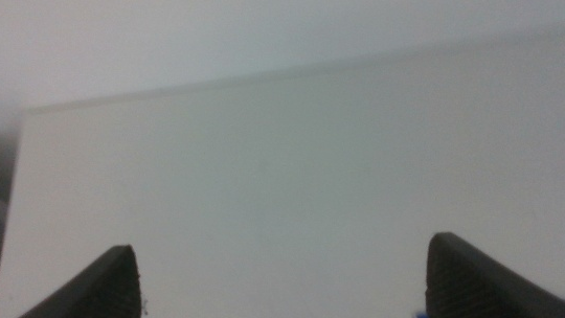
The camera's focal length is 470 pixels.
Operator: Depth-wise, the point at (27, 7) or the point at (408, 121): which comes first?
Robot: Out of the point at (27, 7) and the point at (408, 121), closest to the camera is the point at (27, 7).
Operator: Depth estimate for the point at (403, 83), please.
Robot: The distance from the camera to the point at (403, 83) is 560 mm.
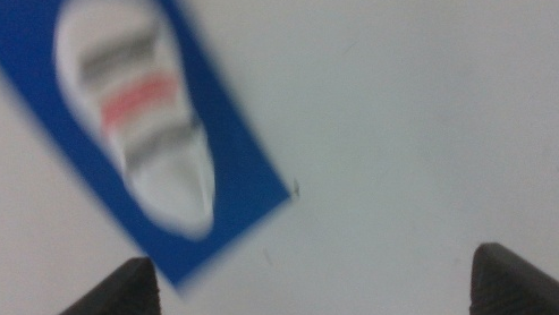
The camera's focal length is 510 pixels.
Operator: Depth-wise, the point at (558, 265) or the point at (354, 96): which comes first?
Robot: Out of the point at (558, 265) and the point at (354, 96), closest to the camera is the point at (354, 96).
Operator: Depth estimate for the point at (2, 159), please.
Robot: The distance from the camera to the point at (2, 159) is 277 mm.
